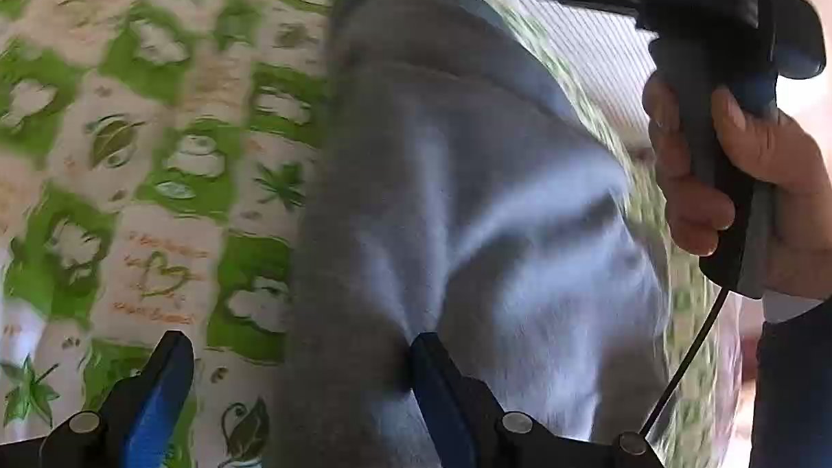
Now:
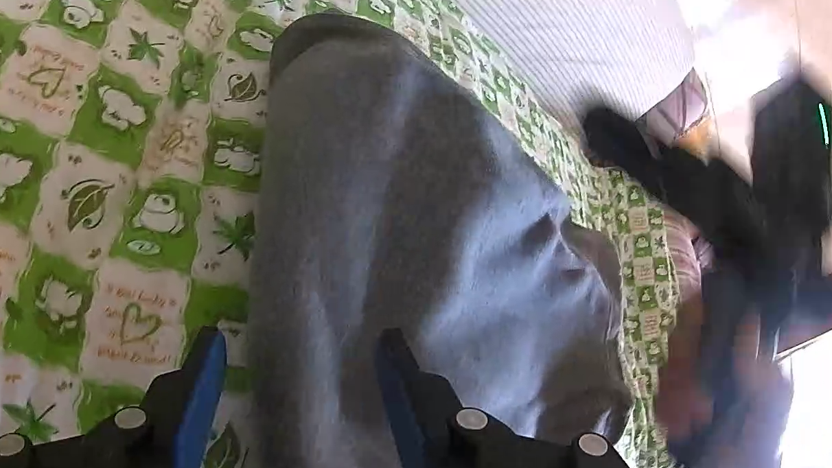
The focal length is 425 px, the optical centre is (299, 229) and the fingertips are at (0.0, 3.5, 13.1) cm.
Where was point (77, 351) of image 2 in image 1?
[89, 303]
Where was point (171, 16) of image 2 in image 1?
out of view
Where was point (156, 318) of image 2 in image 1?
[184, 270]
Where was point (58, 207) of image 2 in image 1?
[80, 141]
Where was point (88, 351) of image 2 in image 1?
[101, 304]
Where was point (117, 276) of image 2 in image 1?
[141, 222]
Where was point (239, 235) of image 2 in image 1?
[283, 185]
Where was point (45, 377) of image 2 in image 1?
[49, 331]
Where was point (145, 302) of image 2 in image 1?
[173, 251]
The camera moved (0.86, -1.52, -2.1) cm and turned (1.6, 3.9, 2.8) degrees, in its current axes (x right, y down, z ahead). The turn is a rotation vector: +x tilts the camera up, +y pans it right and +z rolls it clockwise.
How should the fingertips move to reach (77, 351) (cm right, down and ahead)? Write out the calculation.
Same point in image 1: (89, 303)
Lens distortion: too large to triangulate
Estimated depth ≈ 14.1 cm
Right of the camera ≈ -8.5 cm
Down from the camera ≈ 4.7 cm
From the fingertips = (right, down, depth) − fingertips = (-8.5, 4.7, 14.1) − (0.0, 3.5, 13.1) = (-8.5, 1.2, 1.0) cm
Would closing now pinch that exact spot? no
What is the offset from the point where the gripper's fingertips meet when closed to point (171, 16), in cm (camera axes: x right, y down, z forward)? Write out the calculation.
Same point in image 1: out of view, so can't triangulate
Estimated depth ≈ 21.3 cm
Right of the camera ≈ -7.3 cm
Down from the camera ≈ -12.2 cm
From the fingertips = (right, down, depth) − fingertips = (-7.3, -12.2, 21.3) − (0.0, 3.5, 13.1) = (-7.3, -15.7, 8.2) cm
Would closing now pinch that exact spot? no
